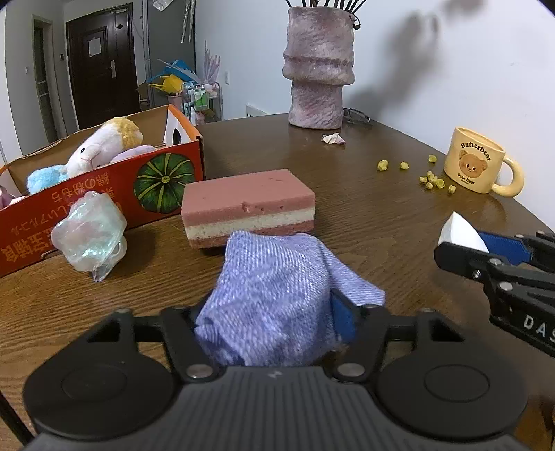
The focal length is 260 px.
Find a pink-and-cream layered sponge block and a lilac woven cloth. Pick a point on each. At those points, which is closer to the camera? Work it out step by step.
Pink-and-cream layered sponge block: at (248, 208), depth ≈ 18.4 cm
Lilac woven cloth: at (278, 295), depth ≈ 10.6 cm
Comparison: 10.6 < 18.4
Answer: lilac woven cloth
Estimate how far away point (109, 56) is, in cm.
284.6
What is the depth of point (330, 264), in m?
0.146
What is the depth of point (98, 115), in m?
3.349
